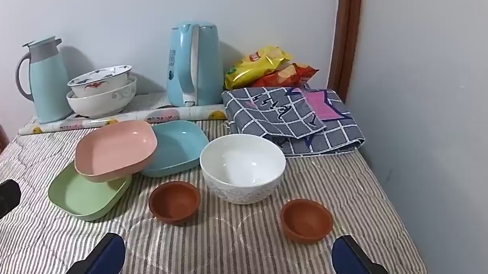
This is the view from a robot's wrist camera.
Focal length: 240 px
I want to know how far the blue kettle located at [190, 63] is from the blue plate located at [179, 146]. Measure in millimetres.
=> They're about 170 mm apart.
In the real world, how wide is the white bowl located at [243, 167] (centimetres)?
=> 12.2 cm, roughly.
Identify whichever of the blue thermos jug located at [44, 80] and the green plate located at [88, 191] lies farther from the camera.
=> I think the blue thermos jug.
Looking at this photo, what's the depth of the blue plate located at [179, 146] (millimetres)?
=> 460 mm from the camera.
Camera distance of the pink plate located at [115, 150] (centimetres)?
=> 40.1 cm or so.
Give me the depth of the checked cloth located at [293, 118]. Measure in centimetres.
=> Roughly 48.6 cm from the viewpoint.
